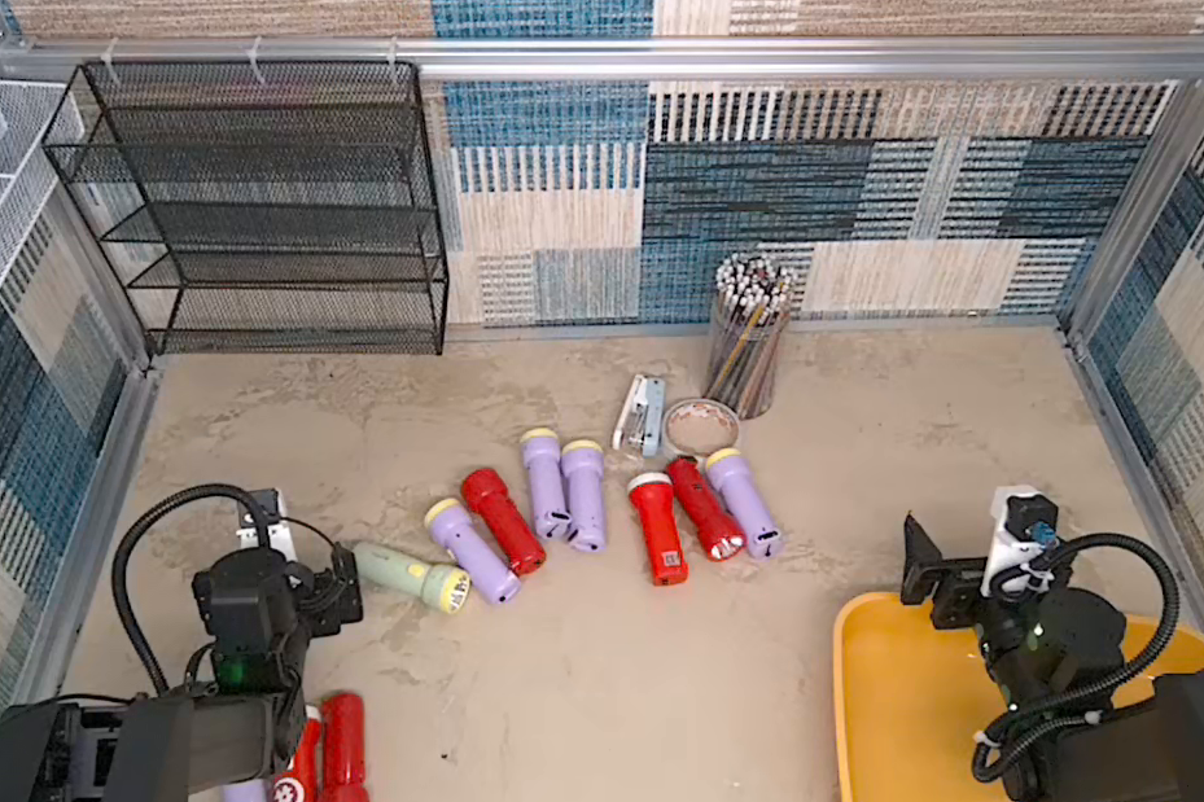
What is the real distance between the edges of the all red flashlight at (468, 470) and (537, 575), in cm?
14.0
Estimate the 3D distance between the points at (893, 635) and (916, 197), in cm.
50.8
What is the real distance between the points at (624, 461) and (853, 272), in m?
0.383
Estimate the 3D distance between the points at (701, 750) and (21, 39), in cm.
92.2
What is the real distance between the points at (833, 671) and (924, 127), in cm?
59.3
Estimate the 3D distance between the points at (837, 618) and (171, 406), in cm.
80.4
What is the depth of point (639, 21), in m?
0.956
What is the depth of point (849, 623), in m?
0.897
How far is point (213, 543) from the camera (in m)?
1.042
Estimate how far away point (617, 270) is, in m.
1.206
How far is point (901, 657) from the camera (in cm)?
95.5
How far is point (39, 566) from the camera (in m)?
1.044
